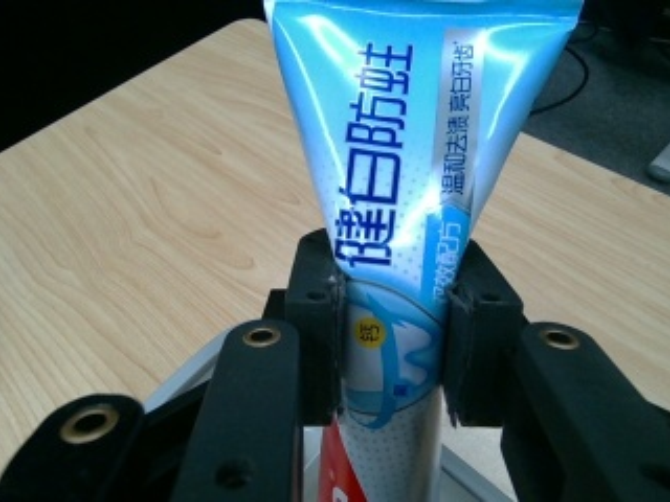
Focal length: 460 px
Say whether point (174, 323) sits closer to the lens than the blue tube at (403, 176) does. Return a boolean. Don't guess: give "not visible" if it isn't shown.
false
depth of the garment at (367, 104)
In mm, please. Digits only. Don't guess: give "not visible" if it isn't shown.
not visible
